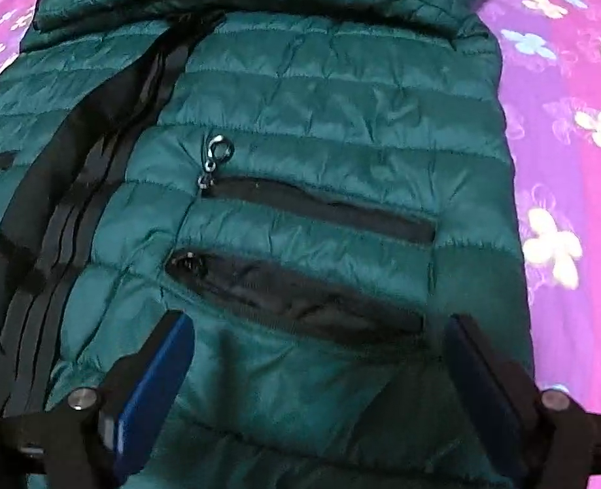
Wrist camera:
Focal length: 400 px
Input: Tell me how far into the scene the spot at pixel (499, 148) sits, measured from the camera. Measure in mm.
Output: 177
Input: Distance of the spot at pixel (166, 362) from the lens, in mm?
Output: 94
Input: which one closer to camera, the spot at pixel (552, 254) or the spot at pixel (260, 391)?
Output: spot at pixel (260, 391)
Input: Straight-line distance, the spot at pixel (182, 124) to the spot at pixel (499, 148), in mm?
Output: 172
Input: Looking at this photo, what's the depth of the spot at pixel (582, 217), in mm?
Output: 178
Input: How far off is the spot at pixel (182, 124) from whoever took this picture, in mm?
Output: 214
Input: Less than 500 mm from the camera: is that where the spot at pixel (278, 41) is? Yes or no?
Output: Yes.
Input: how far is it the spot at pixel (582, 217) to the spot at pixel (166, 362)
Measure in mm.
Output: 209
